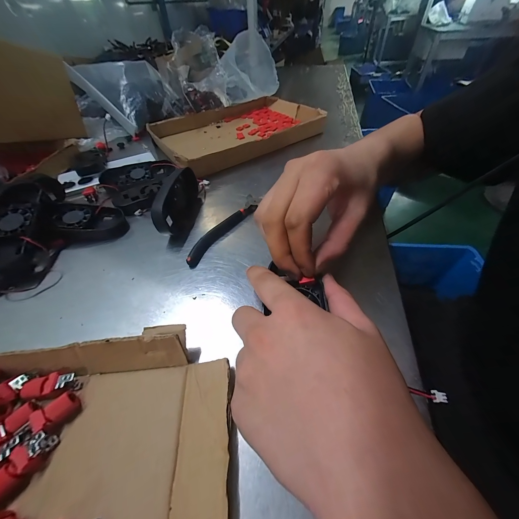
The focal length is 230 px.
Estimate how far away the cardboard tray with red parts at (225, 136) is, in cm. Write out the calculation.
Edges: (163, 154), (327, 114)
Physical span ≈ 35.4 cm
Span in the image = √((327 - 163)² + (154 - 114)²) = 169 px
Distance = focal length · physical span / span in the image = 230 · 35.4 / 169 = 48.2 cm
